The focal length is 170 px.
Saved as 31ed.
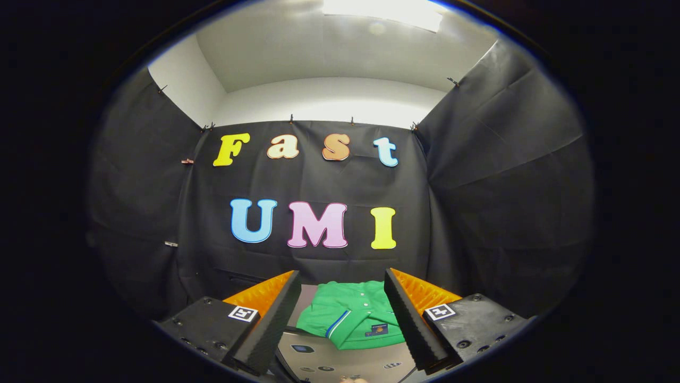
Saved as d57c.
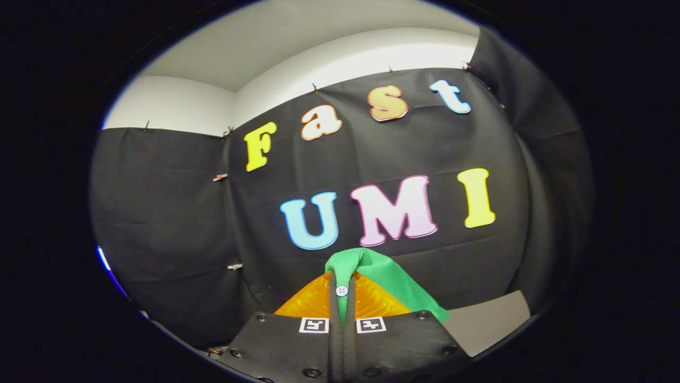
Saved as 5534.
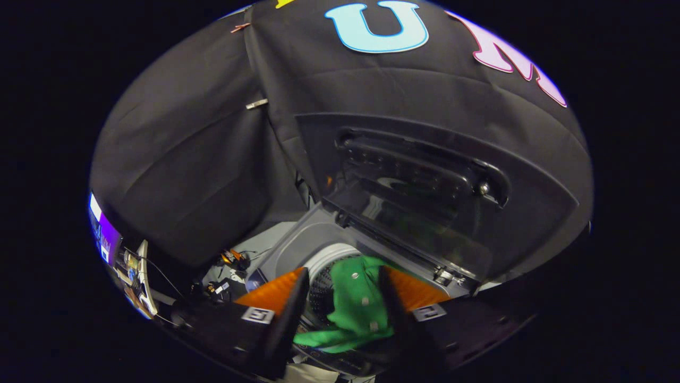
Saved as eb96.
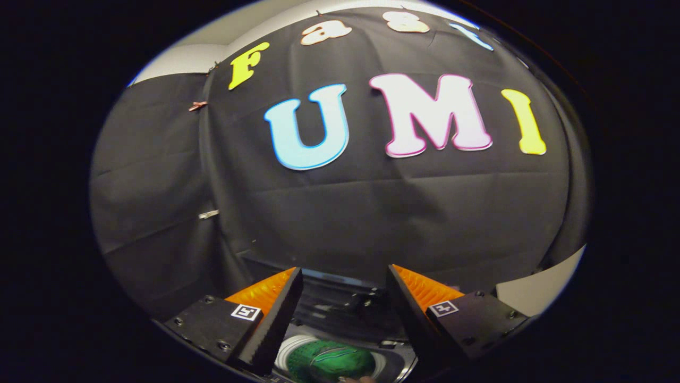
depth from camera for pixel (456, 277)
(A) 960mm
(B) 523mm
B
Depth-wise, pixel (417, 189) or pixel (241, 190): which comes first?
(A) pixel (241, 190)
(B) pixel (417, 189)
B
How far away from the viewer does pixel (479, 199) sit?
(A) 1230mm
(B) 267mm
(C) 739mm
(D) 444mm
D
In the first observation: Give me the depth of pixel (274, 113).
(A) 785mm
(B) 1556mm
B
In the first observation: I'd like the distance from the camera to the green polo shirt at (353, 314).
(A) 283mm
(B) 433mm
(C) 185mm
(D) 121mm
A
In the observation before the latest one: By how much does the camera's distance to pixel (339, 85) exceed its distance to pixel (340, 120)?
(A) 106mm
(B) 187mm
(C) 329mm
C
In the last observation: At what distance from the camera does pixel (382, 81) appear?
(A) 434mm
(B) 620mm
A
